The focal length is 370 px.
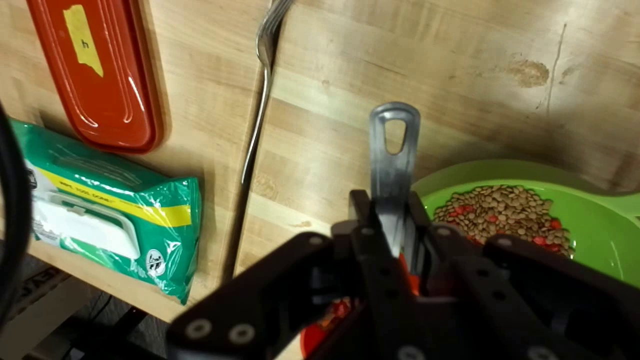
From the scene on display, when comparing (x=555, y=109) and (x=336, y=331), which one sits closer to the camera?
(x=336, y=331)

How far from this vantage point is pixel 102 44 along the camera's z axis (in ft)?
1.087

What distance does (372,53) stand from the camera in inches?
11.08

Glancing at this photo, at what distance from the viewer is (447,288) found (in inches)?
4.18

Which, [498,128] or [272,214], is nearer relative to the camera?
[498,128]

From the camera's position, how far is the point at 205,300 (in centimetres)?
9.3

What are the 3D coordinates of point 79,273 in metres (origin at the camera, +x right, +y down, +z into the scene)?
(-0.330, 0.128, 0.503)

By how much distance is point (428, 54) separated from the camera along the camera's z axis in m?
0.270

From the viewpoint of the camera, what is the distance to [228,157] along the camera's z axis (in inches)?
14.28

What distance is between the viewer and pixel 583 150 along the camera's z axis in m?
0.268

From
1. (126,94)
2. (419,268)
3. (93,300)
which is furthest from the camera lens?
(93,300)

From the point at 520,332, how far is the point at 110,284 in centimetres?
54.2

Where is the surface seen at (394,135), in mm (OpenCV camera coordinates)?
(61, -36, 301)

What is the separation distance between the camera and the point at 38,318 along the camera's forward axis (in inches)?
53.91

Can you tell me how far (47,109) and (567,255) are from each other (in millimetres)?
526

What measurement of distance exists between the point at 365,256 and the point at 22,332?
66.72 inches

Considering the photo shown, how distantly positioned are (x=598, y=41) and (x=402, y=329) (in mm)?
260

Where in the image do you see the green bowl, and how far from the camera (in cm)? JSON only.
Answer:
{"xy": [599, 245], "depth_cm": 26.5}
